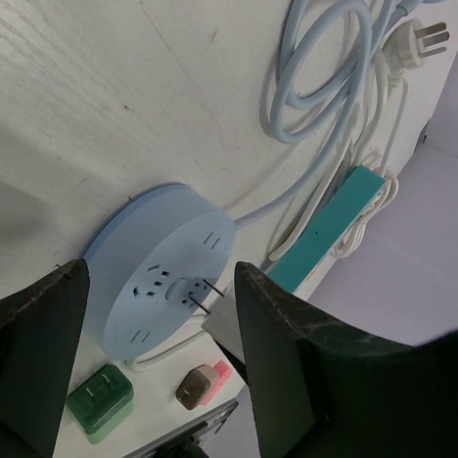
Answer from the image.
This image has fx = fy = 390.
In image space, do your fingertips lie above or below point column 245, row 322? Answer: In the picture, the fingertips are above point column 245, row 322.
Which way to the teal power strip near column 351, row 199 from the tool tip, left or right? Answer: Pretty sure it's right.
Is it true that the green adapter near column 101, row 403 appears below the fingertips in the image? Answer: Yes.
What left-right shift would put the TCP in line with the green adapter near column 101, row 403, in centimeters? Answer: 4.2 centimeters to the left or so.
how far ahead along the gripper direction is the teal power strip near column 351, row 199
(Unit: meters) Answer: The teal power strip near column 351, row 199 is 0.190 meters ahead.
